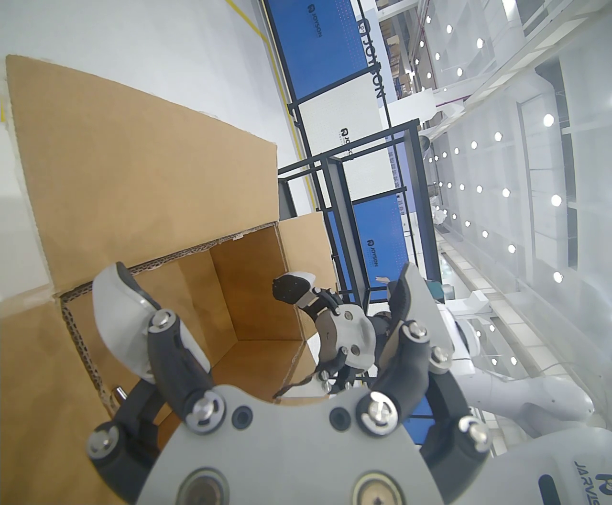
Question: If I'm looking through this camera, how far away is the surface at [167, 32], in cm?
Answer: 123.7

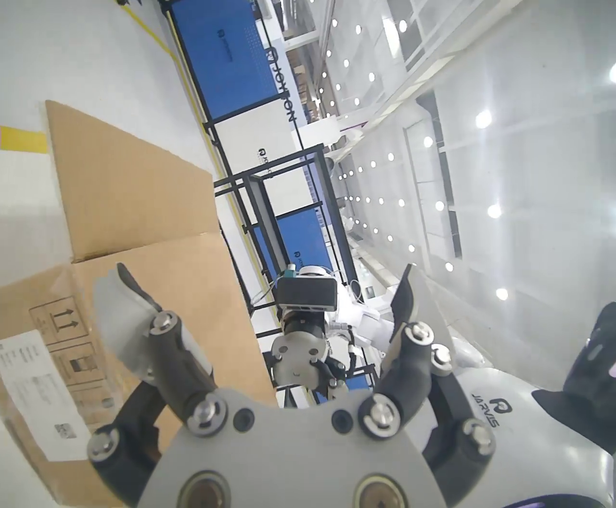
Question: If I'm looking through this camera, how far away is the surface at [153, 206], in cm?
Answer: 24.8

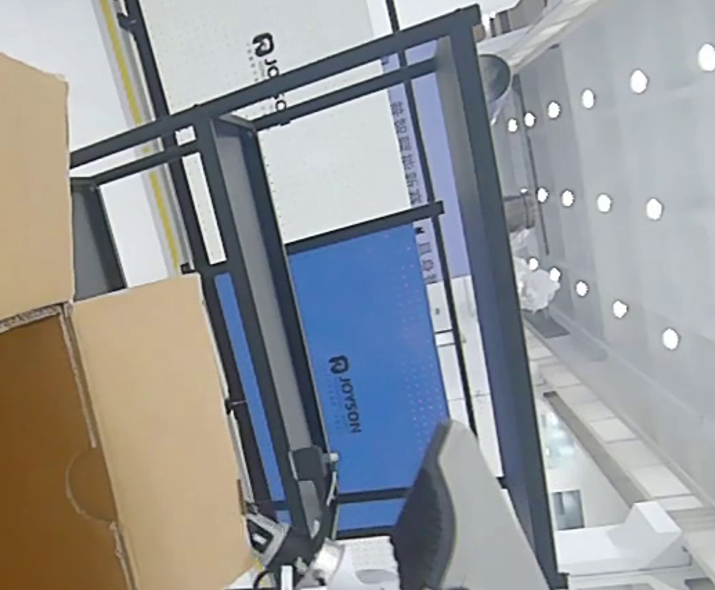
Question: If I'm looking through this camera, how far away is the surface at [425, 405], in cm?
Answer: 326.9

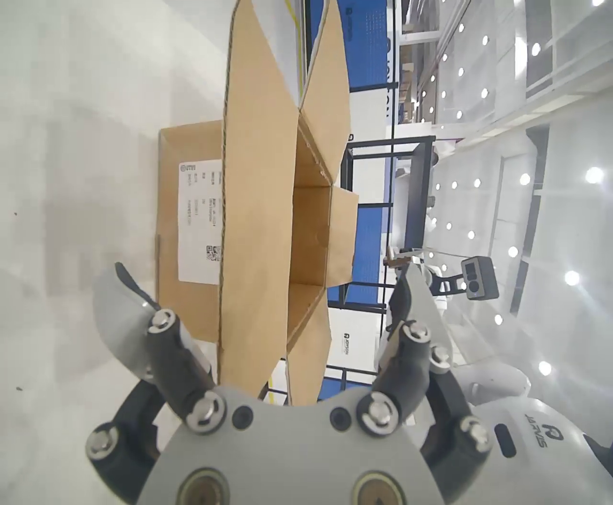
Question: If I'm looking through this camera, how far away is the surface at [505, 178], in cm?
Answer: 440.1

